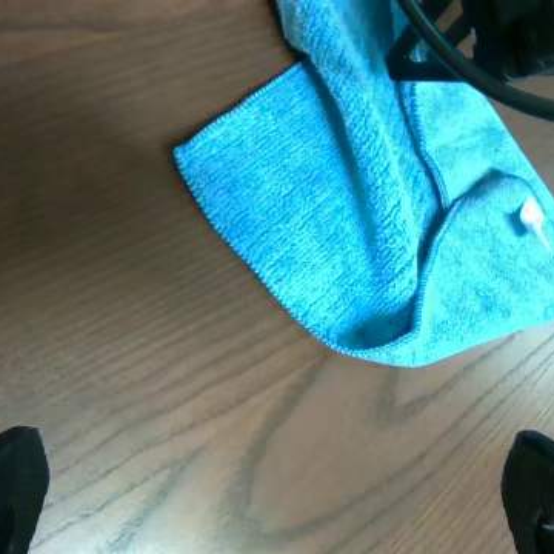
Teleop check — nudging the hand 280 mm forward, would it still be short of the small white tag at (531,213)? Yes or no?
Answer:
no
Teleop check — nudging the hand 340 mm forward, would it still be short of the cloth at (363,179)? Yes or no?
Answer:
no
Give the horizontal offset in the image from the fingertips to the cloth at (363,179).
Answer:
4.8 cm right
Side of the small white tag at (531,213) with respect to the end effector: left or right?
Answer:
right
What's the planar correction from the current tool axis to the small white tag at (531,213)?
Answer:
16.0 cm right, then 2.6 cm down
